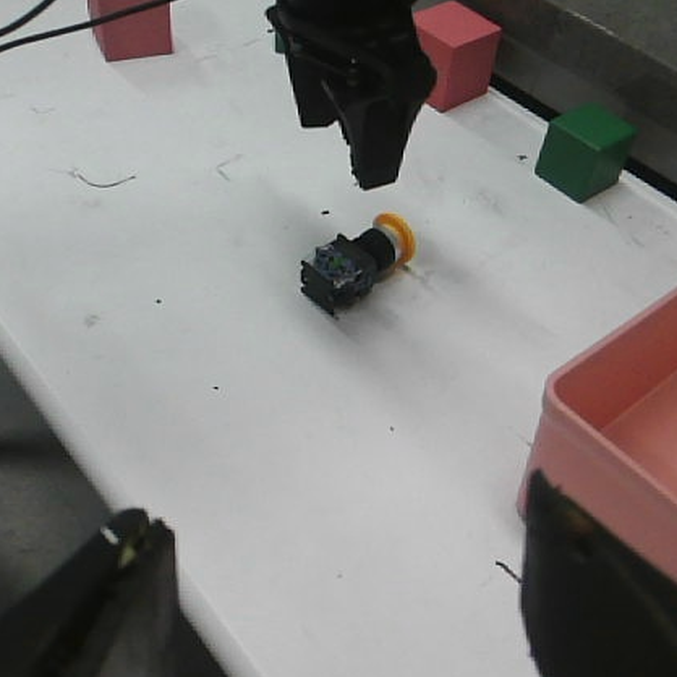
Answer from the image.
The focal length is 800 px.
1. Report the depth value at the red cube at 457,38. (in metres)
0.66
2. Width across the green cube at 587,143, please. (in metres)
0.07
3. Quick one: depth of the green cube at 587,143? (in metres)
0.59
